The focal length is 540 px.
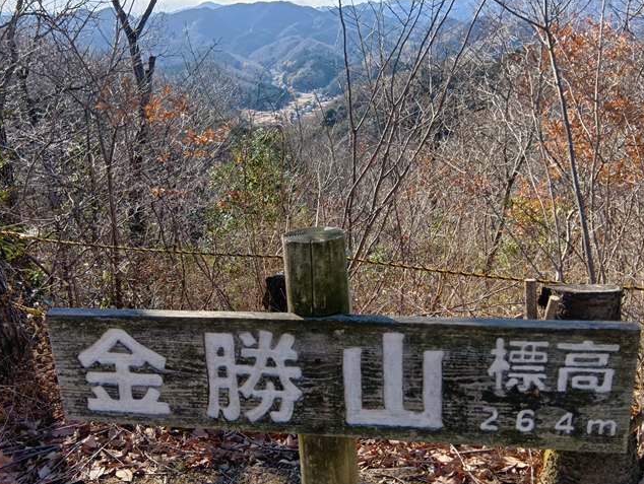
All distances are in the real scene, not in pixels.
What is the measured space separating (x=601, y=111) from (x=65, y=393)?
370 cm

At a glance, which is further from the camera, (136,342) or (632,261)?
(632,261)

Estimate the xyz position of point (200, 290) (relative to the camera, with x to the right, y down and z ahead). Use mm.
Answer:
(-1002, 402, 4448)

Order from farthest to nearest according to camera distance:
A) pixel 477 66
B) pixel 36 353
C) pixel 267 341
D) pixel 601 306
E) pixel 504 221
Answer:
pixel 477 66 → pixel 504 221 → pixel 36 353 → pixel 601 306 → pixel 267 341

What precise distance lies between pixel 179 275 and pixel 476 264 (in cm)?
282

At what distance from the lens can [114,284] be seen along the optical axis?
13.2ft

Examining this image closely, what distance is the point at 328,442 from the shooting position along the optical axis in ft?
4.93

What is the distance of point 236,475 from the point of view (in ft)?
9.31

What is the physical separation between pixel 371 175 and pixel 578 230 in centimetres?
277

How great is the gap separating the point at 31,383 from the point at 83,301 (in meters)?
1.05

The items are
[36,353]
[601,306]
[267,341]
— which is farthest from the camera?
[36,353]

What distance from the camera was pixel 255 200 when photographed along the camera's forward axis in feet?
18.7

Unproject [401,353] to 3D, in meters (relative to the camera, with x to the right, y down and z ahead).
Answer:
(0.20, 0.28, 1.34)

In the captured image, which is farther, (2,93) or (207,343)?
(2,93)

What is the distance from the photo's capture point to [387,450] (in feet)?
9.70

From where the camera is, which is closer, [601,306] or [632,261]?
[601,306]

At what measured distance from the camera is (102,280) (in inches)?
170

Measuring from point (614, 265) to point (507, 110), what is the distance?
1592 millimetres

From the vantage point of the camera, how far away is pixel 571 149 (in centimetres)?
261

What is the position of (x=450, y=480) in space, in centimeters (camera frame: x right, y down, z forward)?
(64, 120, 271)

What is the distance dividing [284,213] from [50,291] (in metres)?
2.03

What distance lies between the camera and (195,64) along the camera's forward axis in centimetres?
589

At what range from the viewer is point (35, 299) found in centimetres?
375
